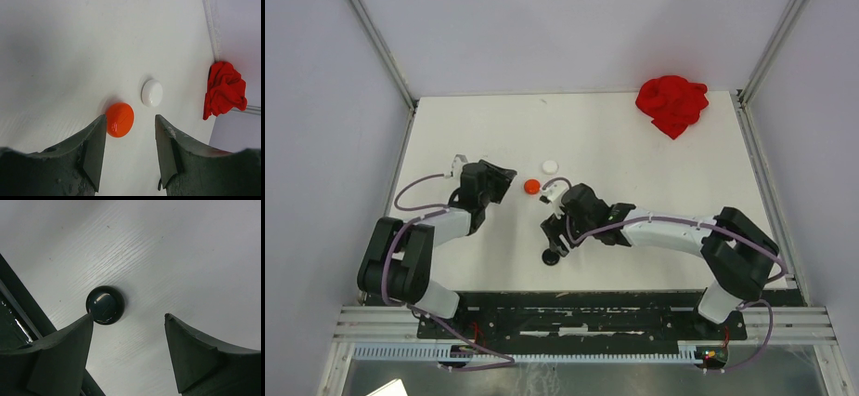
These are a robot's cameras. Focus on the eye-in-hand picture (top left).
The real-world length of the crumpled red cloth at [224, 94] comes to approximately 19.8 centimetres.
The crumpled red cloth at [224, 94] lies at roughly 54.7 centimetres from the camera.
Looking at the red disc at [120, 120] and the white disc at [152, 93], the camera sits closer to the red disc.
